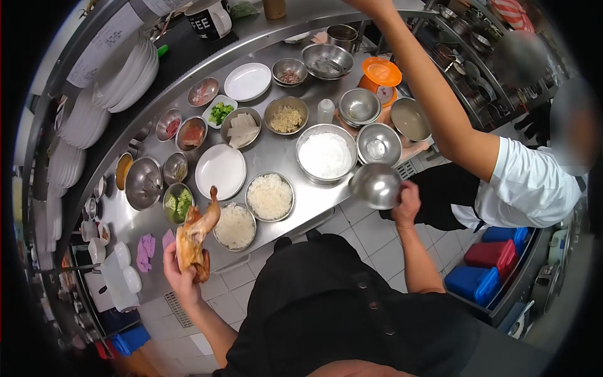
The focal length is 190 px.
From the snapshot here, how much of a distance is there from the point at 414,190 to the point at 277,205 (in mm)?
446

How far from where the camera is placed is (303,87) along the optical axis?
0.793 m

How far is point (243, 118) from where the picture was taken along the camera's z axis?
0.717 meters

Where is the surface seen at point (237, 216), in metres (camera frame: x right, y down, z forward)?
(-0.250, 0.090, 0.639)

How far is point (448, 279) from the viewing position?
1.482m

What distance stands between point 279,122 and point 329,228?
1091 mm

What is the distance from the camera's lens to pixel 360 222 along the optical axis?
155.1 centimetres

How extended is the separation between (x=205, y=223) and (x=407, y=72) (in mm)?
437

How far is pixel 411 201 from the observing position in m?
0.469

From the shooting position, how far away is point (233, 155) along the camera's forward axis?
0.702m

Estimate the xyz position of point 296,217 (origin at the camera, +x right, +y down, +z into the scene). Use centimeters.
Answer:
(-5.0, 10.6, 75.2)

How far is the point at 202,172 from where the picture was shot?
0.695 m

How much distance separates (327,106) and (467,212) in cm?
61.3

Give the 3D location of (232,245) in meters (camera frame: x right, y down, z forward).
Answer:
(-0.275, 0.194, 0.631)

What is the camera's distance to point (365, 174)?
0.521m

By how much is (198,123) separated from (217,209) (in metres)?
0.598

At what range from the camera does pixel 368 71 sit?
2.081ft

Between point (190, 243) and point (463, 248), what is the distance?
2.365 metres
